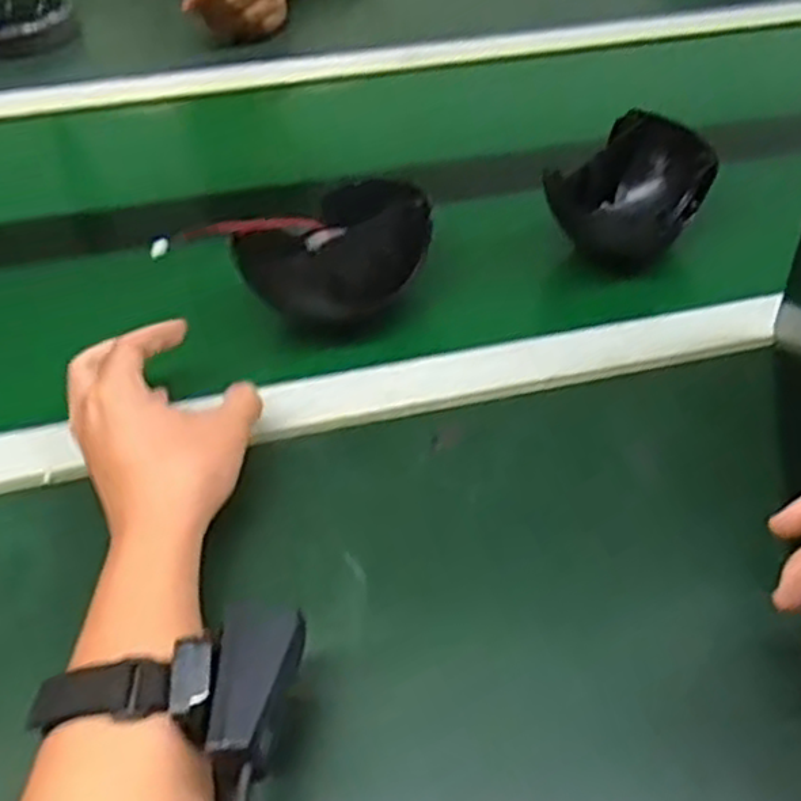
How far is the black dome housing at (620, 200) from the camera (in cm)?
65.3
